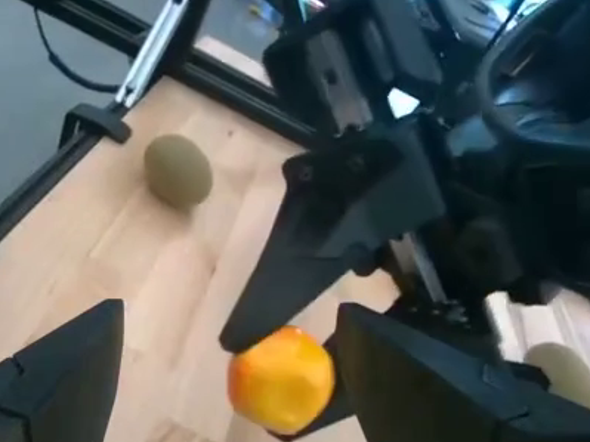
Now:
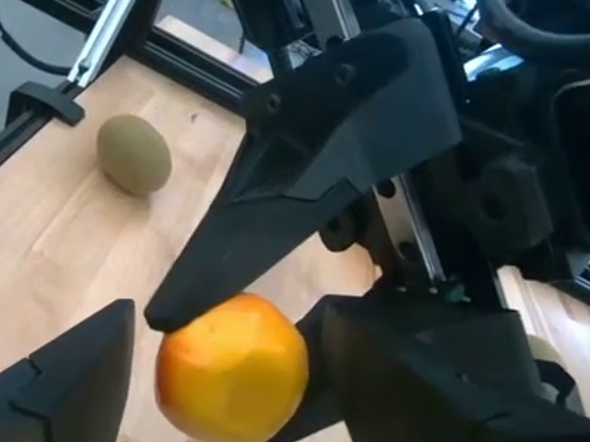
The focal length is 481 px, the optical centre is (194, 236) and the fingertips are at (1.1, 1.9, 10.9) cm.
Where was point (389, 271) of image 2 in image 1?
[405, 292]
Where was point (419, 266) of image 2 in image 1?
[424, 292]
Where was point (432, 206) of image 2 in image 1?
[433, 246]
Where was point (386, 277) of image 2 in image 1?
[403, 297]
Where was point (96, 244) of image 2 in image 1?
[145, 252]
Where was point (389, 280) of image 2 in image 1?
[405, 300]
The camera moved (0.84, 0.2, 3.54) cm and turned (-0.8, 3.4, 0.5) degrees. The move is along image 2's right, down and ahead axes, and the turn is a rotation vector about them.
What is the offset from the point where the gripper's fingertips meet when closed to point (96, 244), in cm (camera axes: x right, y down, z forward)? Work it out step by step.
In image 1: (145, 252)
Lens distortion: small
Without the rotation = (145, 252) rotated by (0.8, -3.4, -0.5) degrees = (116, 246)
Disparity in x = 116 − 96 = 20 px
Pixels from centre = 116 − 194 = -78 px
Depth = (focal length × move right − pixels from centre × move ahead) / disparity = (481 × 0.84 − (-78) × 3.54) / 20 = (404.04 − (-276.12)) / 20 = 680.16 / 20 = 34.0 cm
Right of the camera = (x − centre x) × depth / focal length = (96 − 194) × 34.0 / 481 = -6.9 cm
Down from the camera = (y − centre y) × depth / focal length = (244 − 236) × 34.0 / 481 = 0.6 cm
Offset = (right, down, depth) − fingertips = (-6.9, 0.6, 34.0) − (1.1, 1.9, 10.9) = (-8.0, -1.3, 23.1) cm
Between the fingers? no
